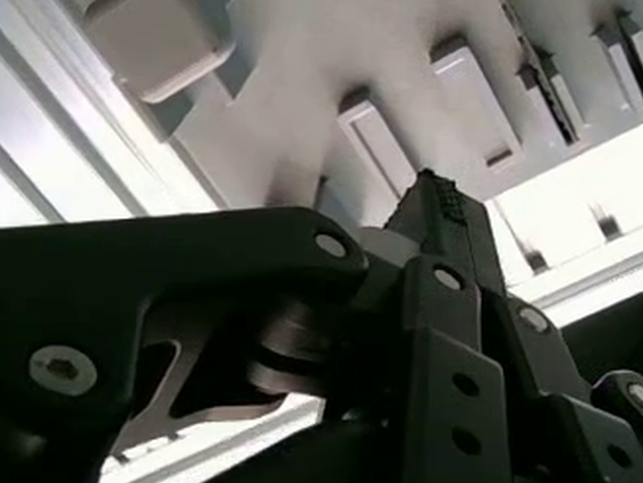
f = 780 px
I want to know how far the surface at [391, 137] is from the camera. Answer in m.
I'd say 0.350 metres.
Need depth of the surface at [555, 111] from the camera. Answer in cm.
Estimated at 32.3 centimetres.
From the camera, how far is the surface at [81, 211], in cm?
40.3 centimetres, roughly.
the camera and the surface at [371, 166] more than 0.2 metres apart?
yes
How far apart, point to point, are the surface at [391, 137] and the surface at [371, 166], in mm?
I'd say 16 millimetres.
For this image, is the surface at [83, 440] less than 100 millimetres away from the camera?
yes
